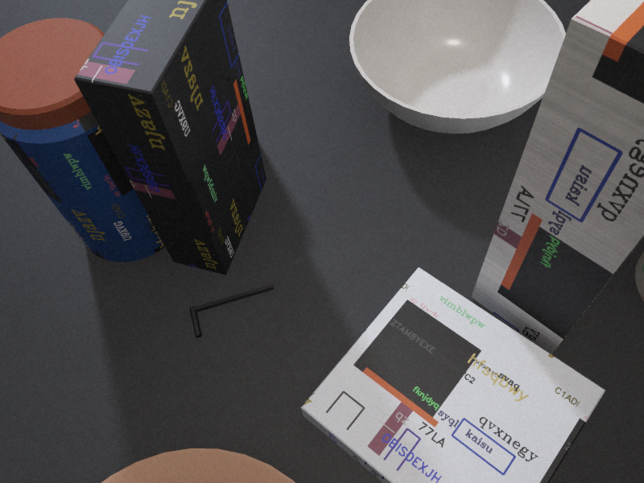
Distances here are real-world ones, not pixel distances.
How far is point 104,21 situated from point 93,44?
0.906 ft

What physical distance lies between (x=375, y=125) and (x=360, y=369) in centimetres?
20.8

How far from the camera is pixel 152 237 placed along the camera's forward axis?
410mm

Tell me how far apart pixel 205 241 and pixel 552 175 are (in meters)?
0.212

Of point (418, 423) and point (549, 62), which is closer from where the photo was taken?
point (418, 423)

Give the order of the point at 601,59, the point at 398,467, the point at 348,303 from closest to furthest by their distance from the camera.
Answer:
the point at 601,59 → the point at 398,467 → the point at 348,303

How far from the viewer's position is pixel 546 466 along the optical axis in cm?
32.6

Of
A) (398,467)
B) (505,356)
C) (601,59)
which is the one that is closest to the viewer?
(601,59)

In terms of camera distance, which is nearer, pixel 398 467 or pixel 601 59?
pixel 601 59

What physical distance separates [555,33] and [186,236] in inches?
12.16

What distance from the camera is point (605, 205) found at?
0.258 metres

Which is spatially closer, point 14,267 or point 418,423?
point 418,423

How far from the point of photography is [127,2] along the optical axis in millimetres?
302

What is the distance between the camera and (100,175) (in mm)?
344

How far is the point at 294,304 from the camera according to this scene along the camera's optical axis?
15.95 inches

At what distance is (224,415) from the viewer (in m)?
0.370

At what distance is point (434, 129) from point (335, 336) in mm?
164

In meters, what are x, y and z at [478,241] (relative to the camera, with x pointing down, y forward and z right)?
(0.000, 0.422, 0.109)

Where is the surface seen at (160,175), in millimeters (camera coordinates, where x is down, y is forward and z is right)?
(-36, 329, -88)

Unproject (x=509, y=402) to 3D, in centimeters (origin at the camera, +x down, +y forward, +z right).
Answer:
(9.1, 34.5, 10.6)

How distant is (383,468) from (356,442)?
0.020 meters

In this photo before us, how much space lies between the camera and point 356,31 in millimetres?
462

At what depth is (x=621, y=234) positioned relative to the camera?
26.3cm
